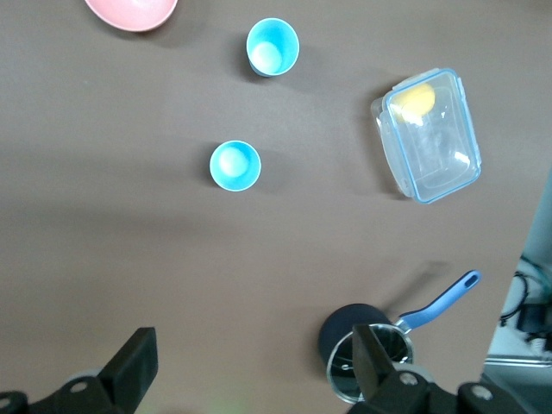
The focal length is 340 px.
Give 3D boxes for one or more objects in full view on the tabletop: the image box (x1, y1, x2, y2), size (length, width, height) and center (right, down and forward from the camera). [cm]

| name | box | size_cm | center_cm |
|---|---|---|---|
| blue cup | [246, 18, 299, 77] | [7.5, 7.2, 5.6] | [-0.7, -25.0, 52.7] |
| blue cup | [210, 141, 261, 191] | [8.0, 7.8, 5.1] | [-6.9, -7.0, 55.9] |

